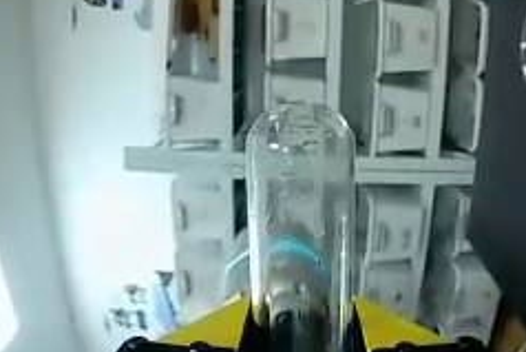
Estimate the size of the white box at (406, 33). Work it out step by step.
Physical size ≈ 25.2 cm
Edge pixels: (406, 5), (406, 71)
Apparent size = 71 - 5 = 66 px
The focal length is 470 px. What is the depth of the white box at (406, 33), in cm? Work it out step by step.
Depth = focal length * physical size / apparent size = 470 * 25.2 / 66 = 179.5 cm
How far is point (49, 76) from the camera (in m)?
2.355
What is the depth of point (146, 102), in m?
2.365
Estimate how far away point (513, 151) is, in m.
0.542
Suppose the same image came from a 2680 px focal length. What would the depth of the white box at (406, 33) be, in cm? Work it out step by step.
Depth = focal length * physical size / apparent size = 2680 * 25.2 / 66 = 1023.3 cm
